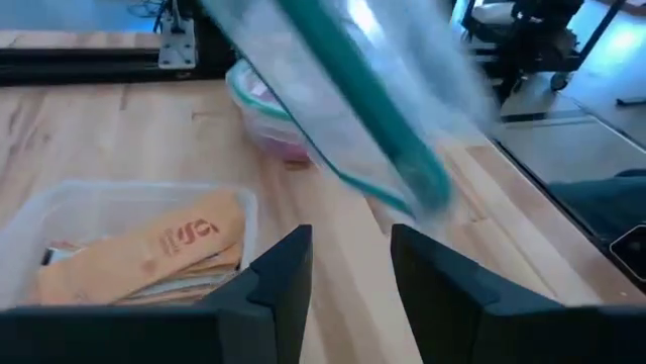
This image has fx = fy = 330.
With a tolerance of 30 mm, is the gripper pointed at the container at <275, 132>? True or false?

False

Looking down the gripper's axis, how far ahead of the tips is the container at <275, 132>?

9.7 in

